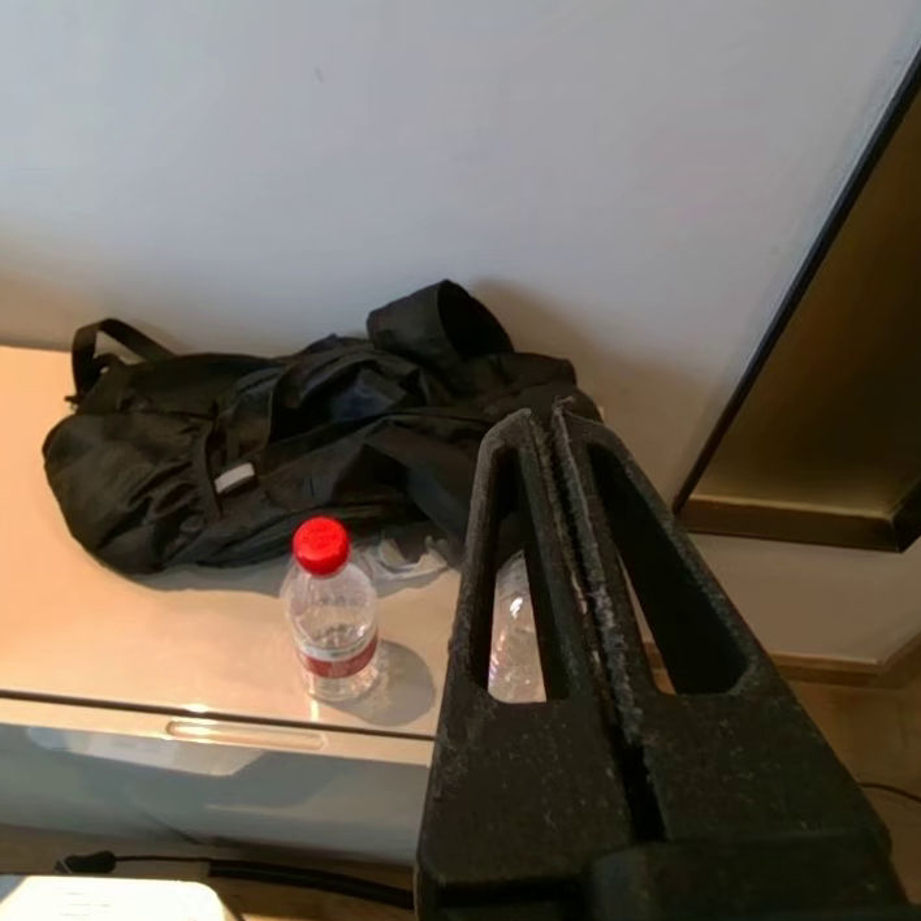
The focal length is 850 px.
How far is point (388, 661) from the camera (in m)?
0.685
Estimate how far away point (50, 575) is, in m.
0.707
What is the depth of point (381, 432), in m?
0.630
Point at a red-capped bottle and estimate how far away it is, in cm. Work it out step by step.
Position in the image: (325, 587)
Edges: (289, 620), (375, 596)
Apparent span = √((375 - 289)² + (620 - 596)²) = 89 px
True span ≈ 5.8 cm
Depth = focal length · true span / apparent span = 850 · 5.8 / 89 = 55.4 cm
